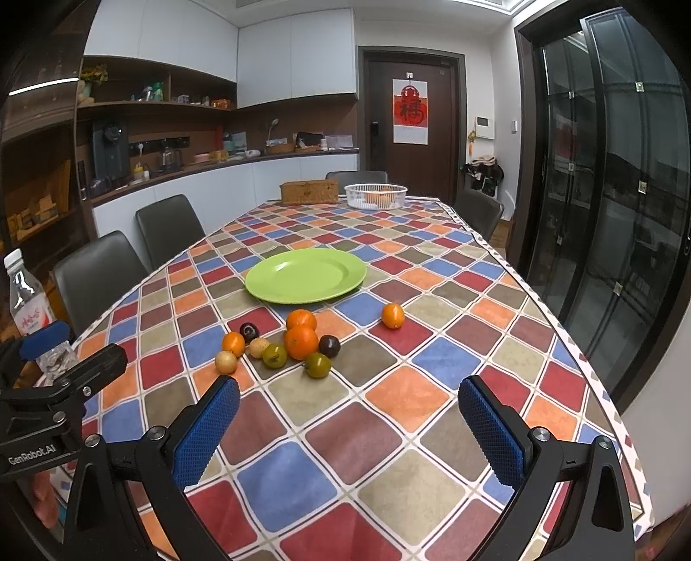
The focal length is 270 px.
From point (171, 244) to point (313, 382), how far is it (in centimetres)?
116.7

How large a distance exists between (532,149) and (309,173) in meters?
1.789

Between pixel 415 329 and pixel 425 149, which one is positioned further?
pixel 425 149

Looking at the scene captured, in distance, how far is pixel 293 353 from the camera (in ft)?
0.981

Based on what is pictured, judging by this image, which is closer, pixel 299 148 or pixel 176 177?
pixel 176 177

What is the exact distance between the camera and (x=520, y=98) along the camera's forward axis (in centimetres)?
125.5

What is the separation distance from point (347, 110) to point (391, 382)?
2.418 m

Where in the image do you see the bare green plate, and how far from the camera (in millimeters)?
[305, 275], 498 millimeters

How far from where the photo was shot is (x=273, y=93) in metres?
1.650

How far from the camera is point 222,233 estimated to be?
0.815m

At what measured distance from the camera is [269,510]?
0.156 m

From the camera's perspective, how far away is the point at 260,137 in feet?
6.878

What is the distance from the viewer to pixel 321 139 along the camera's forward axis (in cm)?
204.4

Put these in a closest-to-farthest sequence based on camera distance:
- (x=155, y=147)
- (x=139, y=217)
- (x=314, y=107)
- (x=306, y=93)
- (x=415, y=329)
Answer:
(x=415, y=329) < (x=139, y=217) < (x=155, y=147) < (x=306, y=93) < (x=314, y=107)

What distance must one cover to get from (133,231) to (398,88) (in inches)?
96.45

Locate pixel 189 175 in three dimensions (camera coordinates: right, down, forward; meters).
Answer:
(-0.938, -0.717, 1.240)

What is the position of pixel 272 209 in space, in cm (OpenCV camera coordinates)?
(-33.9, -39.0, 109.6)

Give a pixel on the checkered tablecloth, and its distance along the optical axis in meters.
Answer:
(410, 432), 0.224 meters

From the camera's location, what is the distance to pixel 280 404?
0.836ft
